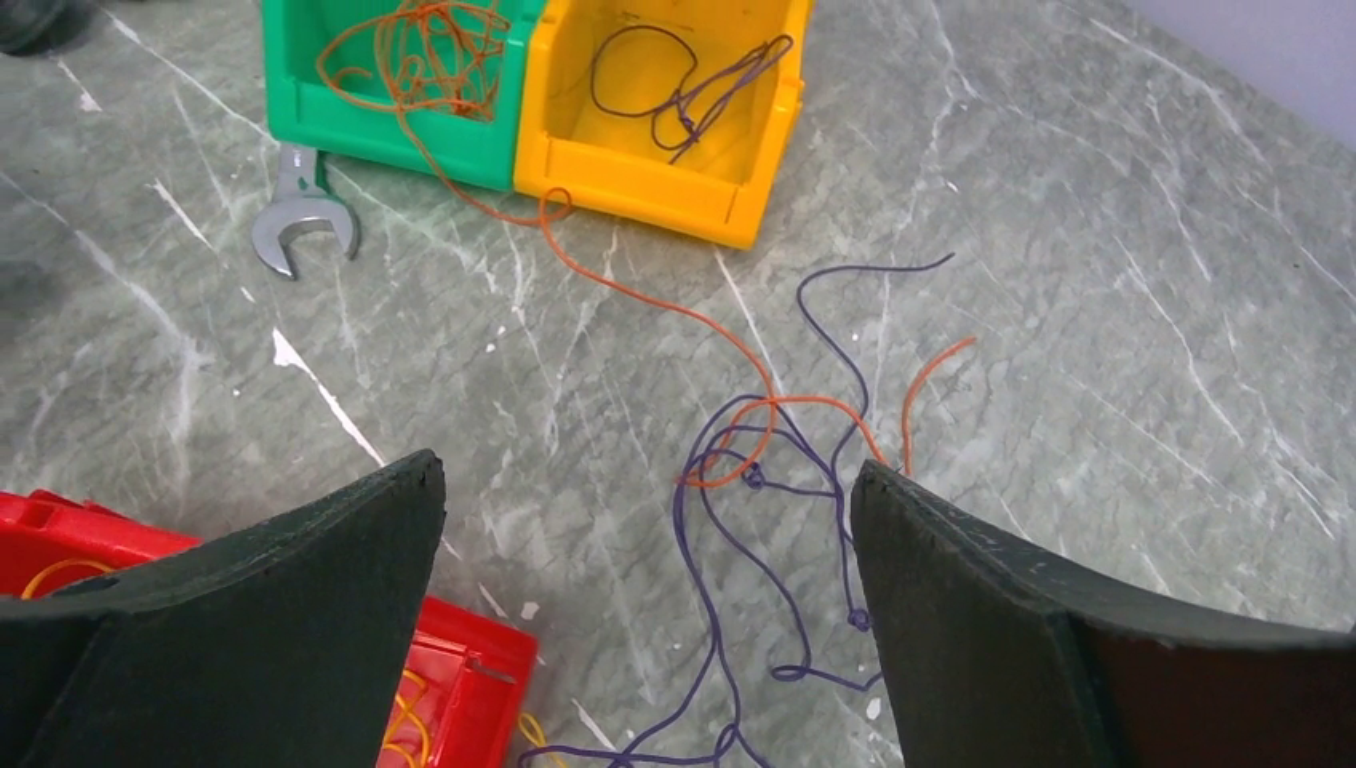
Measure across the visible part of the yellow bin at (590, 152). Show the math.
Physical span ≈ 12.4 cm
Edges: (522, 95), (793, 126)
Span in pixels = √((793 - 522)² + (126 - 95)²) = 273 px
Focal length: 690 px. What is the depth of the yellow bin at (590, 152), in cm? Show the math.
Depth = focal length × physical span / span in pixels = 690 × 12.4 / 273 = 31.3 cm
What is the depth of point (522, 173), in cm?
32.9
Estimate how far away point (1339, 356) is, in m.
0.382
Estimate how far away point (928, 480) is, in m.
0.320
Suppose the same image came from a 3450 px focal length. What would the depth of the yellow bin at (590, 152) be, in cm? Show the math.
Depth = focal length × physical span / span in pixels = 3450 × 12.4 / 273 = 156.7 cm
